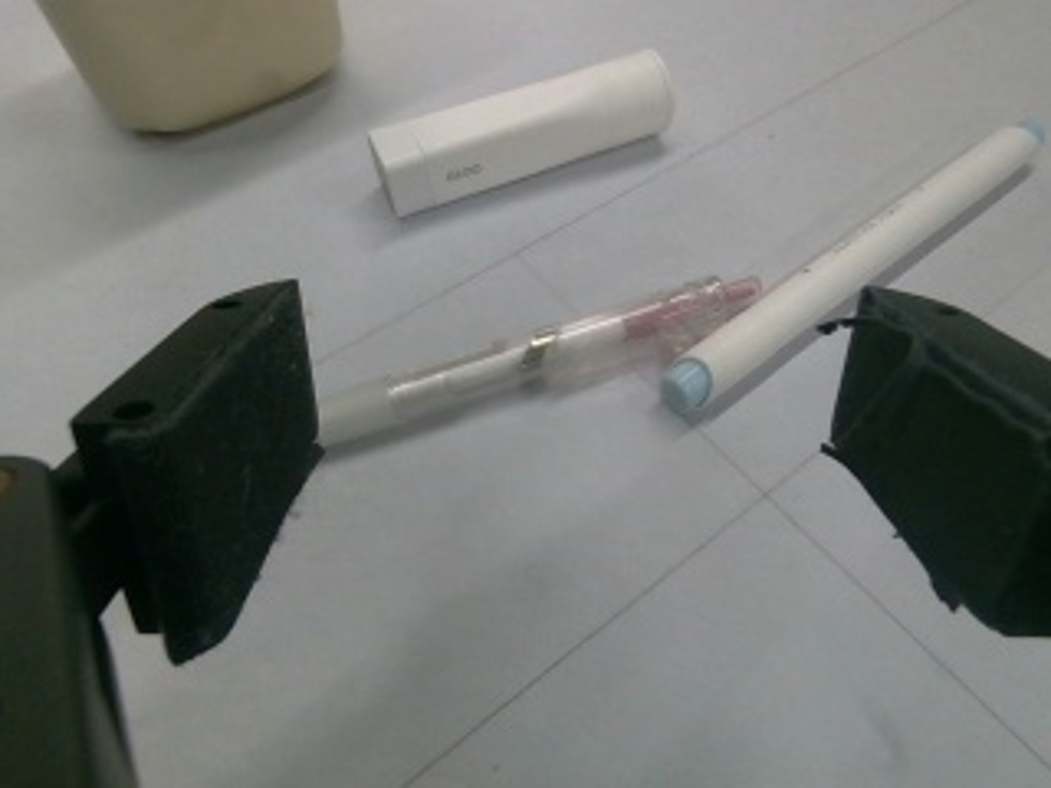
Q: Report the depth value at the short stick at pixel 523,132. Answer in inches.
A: 7.8 in or so.
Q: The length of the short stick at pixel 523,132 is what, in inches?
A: 3.5 in end to end.
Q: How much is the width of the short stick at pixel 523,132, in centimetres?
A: Just about 2.4 cm.
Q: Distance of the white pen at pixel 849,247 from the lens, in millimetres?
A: The camera is 181 mm from the white pen at pixel 849,247.
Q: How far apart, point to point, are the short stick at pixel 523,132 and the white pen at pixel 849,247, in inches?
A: Roughly 3.6 in in a straight line.
